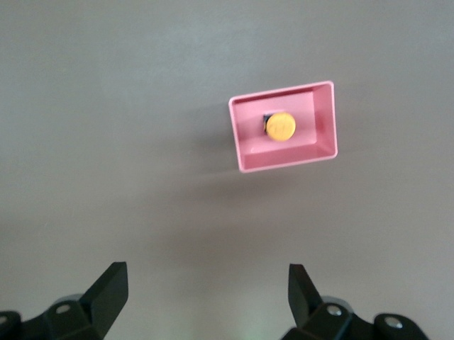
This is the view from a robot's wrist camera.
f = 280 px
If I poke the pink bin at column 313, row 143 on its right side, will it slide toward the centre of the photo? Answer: Yes
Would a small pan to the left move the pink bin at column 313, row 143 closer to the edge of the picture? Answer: Yes
